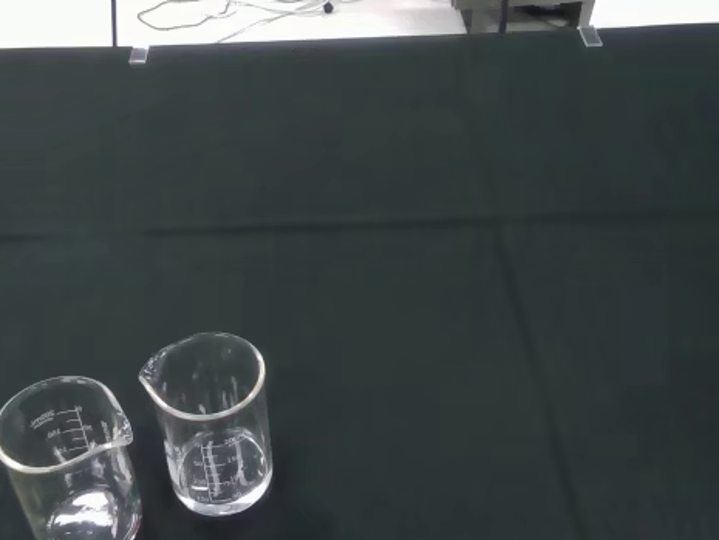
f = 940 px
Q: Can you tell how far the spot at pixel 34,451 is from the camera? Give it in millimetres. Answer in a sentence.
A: Measured from the camera, the spot at pixel 34,451 is 551 mm away.
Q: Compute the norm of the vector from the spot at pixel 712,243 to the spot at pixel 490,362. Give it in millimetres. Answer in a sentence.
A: Between the spot at pixel 712,243 and the spot at pixel 490,362, the distance is 233 mm.
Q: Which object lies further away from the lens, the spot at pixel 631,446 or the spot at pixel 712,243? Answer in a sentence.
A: Out of the spot at pixel 631,446 and the spot at pixel 712,243, the one further from the camera is the spot at pixel 712,243.
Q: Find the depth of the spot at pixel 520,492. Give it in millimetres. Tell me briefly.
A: The spot at pixel 520,492 sits 594 mm from the camera.
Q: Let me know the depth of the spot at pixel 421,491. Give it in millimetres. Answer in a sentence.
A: Along the camera's viewing axis, the spot at pixel 421,491 is 595 mm out.
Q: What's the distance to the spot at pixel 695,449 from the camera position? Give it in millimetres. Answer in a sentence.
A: Along the camera's viewing axis, the spot at pixel 695,449 is 620 mm out.
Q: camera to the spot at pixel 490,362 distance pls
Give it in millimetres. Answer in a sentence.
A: The range from the camera to the spot at pixel 490,362 is 678 mm.
